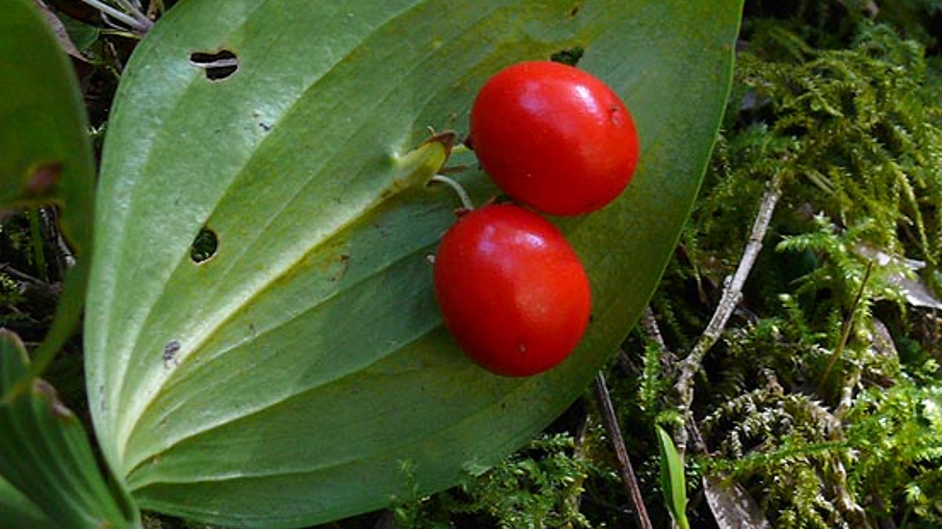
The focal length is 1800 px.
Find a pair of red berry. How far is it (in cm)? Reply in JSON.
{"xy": [516, 243], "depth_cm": 13.5}
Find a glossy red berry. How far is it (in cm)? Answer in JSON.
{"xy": [511, 290], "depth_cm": 13.2}
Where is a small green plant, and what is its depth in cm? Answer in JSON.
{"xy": [676, 509], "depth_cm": 13.7}
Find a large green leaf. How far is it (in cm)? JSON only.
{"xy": [347, 203], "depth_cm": 14.0}
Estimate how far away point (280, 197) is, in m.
0.138
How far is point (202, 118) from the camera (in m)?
0.137
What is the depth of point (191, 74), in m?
0.137
